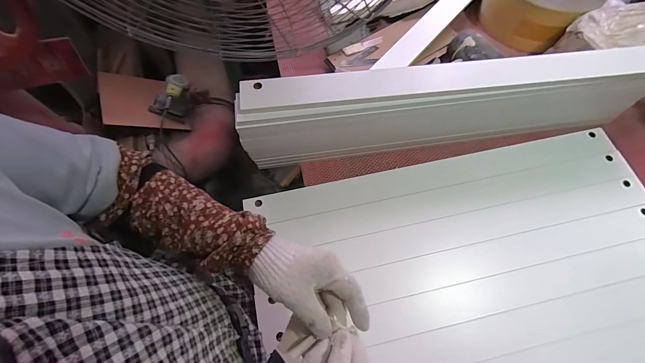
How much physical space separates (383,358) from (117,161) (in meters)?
0.47

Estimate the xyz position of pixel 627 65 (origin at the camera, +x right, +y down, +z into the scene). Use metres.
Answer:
(0.510, -0.194, 0.514)

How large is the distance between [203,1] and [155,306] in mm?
470

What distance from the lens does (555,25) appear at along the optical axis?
2.209ft

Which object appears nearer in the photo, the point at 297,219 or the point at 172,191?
the point at 172,191

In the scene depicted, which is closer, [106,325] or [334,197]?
[106,325]

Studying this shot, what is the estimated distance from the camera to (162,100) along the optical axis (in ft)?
3.33

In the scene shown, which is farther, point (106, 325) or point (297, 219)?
point (297, 219)

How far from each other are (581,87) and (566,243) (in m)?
0.27

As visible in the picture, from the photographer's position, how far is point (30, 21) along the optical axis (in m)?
0.55

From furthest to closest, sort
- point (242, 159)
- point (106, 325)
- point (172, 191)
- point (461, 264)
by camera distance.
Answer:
point (242, 159)
point (461, 264)
point (172, 191)
point (106, 325)

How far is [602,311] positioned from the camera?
51.2 cm

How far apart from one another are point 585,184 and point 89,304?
78.1 cm

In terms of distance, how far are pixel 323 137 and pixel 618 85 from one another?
52.2cm

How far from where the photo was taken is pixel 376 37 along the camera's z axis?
0.76m

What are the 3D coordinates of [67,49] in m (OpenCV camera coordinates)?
(-0.538, -0.278, 0.650)

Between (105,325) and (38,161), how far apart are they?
159 mm

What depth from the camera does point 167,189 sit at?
35.7 cm

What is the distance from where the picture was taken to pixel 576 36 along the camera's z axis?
632 millimetres

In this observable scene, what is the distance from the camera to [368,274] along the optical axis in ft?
1.78

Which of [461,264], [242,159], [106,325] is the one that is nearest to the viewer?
[106,325]

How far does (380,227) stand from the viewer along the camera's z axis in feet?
1.90

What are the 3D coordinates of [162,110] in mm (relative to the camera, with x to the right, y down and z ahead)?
(-520, -231, 1003)
